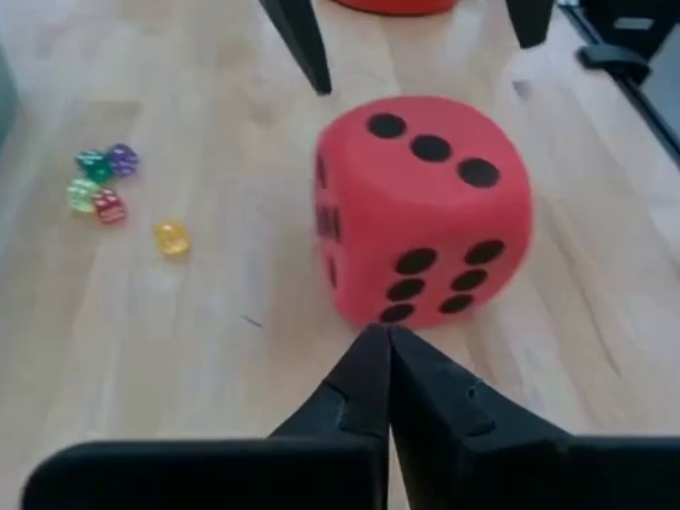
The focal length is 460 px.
the surface at [112, 214] / the surface at [388, 55] distance - 9.9 inches
the surface at [78, 354] depth (from camera) - 8.2 inches
the surface at [46, 227] depth from viewpoint - 9.9 inches
far object the surface at [251, 377] vs the surface at [575, 74] - The surface at [575, 74]
nearest to cam (the surface at [388, 55]|the surface at [112, 214]) - The surface at [112, 214]
the surface at [132, 267] depth value - 9.4 inches
distance from the surface at [78, 354] to the surface at [251, 377] - 3.2 inches
